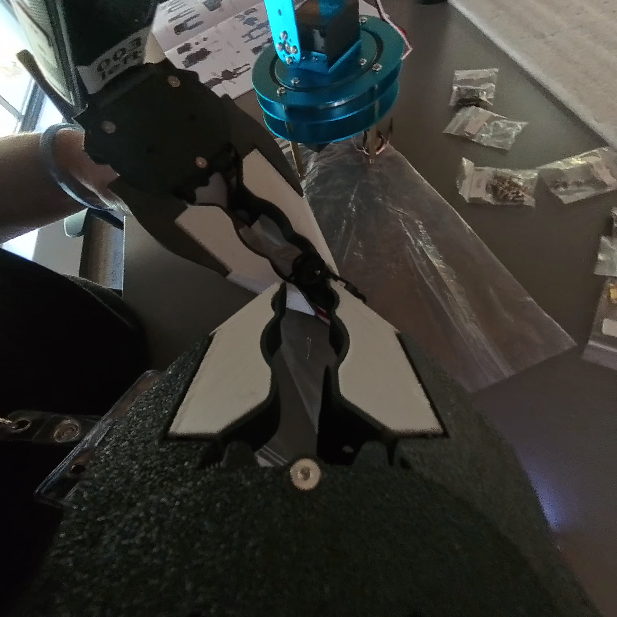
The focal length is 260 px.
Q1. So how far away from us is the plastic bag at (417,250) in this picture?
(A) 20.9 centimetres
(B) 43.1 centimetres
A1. A

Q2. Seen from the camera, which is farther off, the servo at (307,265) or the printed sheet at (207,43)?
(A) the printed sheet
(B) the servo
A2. A

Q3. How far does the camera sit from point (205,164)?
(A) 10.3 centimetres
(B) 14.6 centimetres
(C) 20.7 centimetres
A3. B

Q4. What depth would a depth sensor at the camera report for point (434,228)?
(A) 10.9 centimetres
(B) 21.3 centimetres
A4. B

